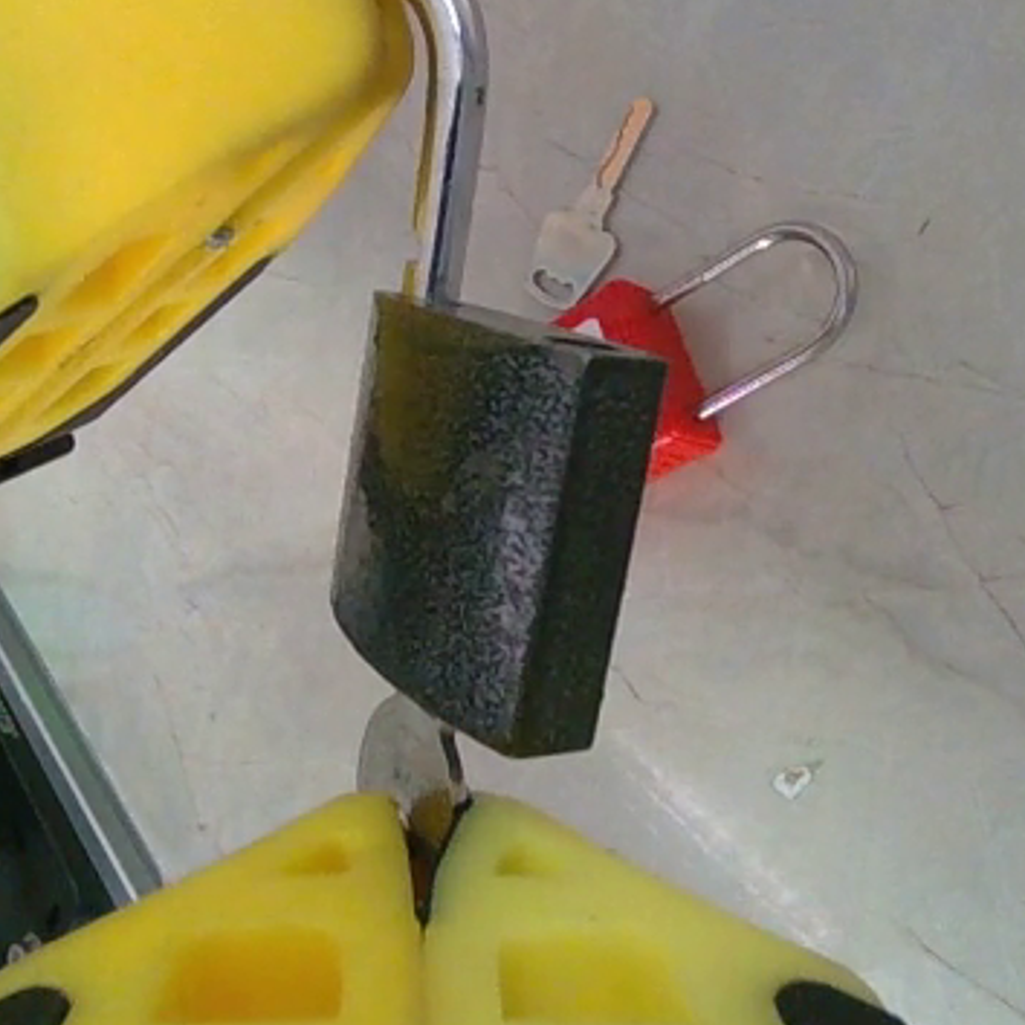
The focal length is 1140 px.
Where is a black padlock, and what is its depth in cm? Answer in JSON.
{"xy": [487, 496], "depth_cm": 8.4}
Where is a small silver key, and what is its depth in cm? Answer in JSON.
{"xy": [583, 235], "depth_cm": 27.4}
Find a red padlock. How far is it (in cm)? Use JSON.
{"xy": [690, 398], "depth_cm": 24.0}
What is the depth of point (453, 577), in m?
0.087
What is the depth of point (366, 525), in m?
0.096
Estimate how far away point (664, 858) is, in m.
0.240
